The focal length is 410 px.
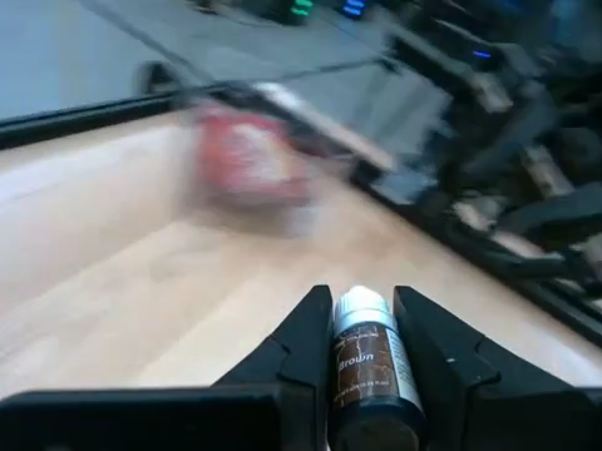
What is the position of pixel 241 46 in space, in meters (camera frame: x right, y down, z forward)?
(-0.513, -1.550, 3.567)

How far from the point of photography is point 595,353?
1.616 ft

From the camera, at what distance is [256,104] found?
2.048 ft

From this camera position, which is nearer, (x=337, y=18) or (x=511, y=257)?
(x=511, y=257)

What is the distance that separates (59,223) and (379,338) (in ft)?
1.13

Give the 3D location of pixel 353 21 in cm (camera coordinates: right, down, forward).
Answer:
(67.6, -263.0, 522.5)

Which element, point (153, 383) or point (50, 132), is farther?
point (50, 132)

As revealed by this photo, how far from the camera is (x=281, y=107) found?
655 mm

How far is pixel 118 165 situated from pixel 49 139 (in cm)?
7.0

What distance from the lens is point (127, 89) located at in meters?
2.33

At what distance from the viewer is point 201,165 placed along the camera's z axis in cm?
42.8

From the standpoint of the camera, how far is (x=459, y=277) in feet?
1.67

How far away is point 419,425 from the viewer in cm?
6.8

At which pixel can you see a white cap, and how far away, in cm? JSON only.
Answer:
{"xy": [361, 305], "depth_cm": 9.4}

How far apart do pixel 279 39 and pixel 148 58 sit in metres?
1.79

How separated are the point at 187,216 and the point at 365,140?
39.5cm

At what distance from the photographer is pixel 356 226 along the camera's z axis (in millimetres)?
508

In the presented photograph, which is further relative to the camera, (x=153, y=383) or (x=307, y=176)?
(x=307, y=176)
